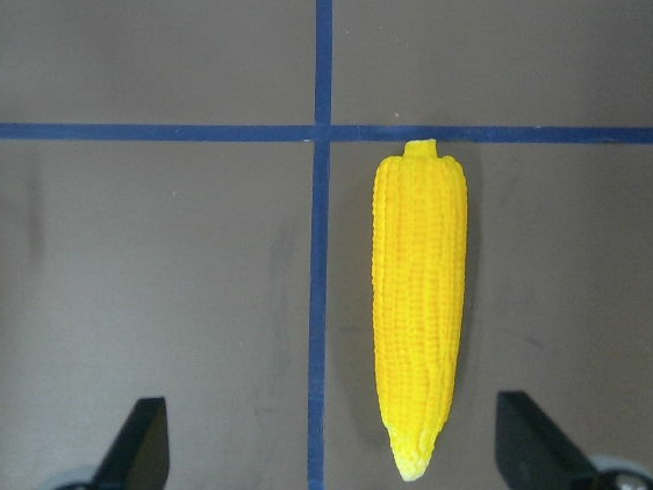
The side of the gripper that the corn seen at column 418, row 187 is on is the right.
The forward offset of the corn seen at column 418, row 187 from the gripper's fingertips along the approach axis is 0.130 m.
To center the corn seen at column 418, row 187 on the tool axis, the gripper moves 0.055 m to the right and 0.058 m up.
